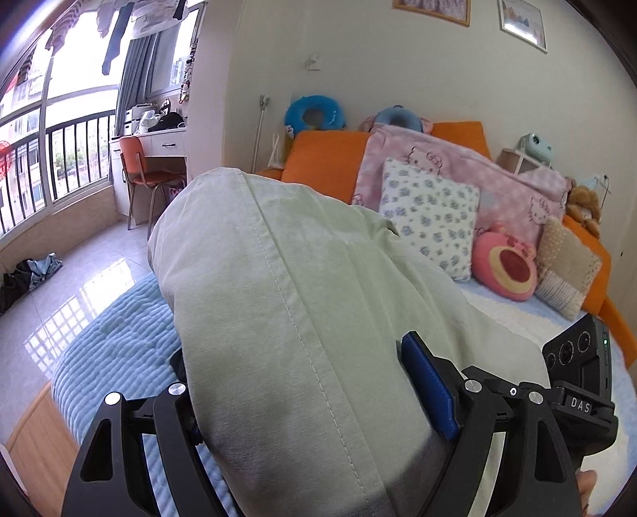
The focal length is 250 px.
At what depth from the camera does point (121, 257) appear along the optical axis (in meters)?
1.306

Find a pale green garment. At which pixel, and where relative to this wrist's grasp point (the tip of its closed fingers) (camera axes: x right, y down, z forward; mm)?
(287,302), offset (-13, -24, -34)

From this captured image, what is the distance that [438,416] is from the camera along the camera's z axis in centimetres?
7.1

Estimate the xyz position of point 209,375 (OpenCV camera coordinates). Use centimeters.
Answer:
(-4.0, 3.6, 7.6)

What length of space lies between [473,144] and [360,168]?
2.035 ft

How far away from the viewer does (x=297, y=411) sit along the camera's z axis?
0.234 feet

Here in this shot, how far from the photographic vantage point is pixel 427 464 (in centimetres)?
6.3

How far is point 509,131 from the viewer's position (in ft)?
2.834

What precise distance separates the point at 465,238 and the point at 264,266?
889 millimetres

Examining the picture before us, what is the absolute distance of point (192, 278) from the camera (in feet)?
0.330

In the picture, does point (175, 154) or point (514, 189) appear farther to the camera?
point (175, 154)

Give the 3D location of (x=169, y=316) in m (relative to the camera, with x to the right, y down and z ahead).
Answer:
(-0.350, 0.097, 0.480)

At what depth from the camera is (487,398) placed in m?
0.063

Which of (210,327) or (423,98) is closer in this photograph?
(210,327)

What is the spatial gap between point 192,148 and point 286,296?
135.8cm

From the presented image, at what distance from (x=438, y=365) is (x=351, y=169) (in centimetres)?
100.4

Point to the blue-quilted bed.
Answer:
(111, 341)

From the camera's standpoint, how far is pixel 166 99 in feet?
4.606

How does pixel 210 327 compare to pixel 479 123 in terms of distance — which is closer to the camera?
pixel 210 327
